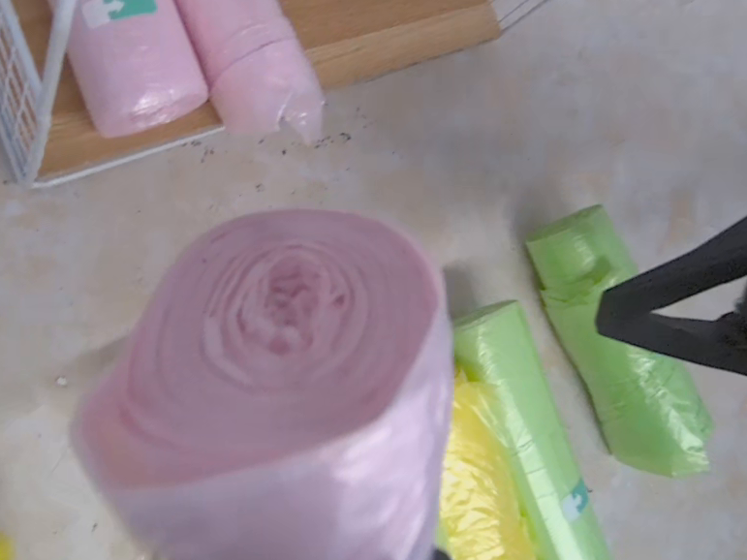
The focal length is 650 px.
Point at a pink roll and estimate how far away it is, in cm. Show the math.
Location: (303, 540)
Opposite edges: (78, 451), (437, 494)
Size in pixels = sqrt((437 - 78)^2 + (494 - 451)^2) = 362 px
Actual size: about 4.5 cm
Depth = focal length * actual size / size in pixels = 650 * 4.5 / 362 = 8.1 cm
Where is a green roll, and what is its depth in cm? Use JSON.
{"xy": [497, 358], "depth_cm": 31.2}
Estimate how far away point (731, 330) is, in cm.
22.8
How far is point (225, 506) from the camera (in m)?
0.072
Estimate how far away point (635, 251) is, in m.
0.431
